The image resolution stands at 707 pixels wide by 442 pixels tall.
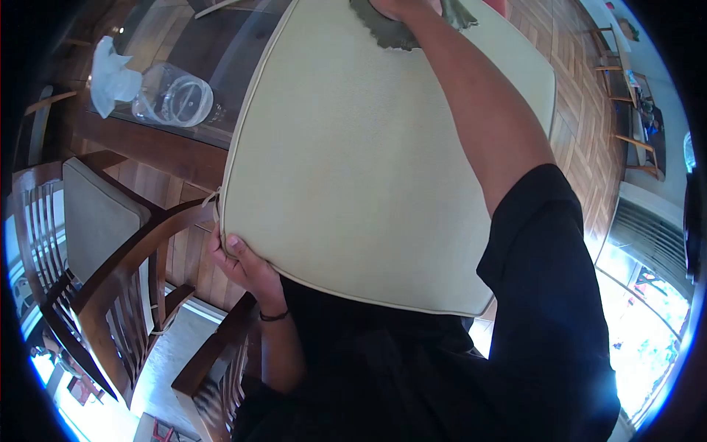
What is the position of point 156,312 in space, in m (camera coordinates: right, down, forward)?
(-0.654, 0.287, 0.497)

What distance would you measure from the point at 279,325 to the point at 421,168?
0.303m

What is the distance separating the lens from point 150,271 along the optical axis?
1.491 feet

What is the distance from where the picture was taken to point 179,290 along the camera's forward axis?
81.4 centimetres

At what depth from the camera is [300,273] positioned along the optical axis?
30.2 cm

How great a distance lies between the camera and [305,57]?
0.673 feet

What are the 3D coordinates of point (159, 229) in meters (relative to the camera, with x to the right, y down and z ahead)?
(-0.485, 0.009, 0.415)

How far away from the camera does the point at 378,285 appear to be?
311mm

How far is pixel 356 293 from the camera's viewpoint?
12.35 inches

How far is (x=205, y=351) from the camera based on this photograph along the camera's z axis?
245 millimetres

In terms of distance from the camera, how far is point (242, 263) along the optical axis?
278 millimetres

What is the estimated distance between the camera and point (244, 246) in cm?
27.6

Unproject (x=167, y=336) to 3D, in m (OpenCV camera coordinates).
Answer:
(-1.291, 0.771, 1.035)

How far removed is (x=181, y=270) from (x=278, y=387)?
0.951m
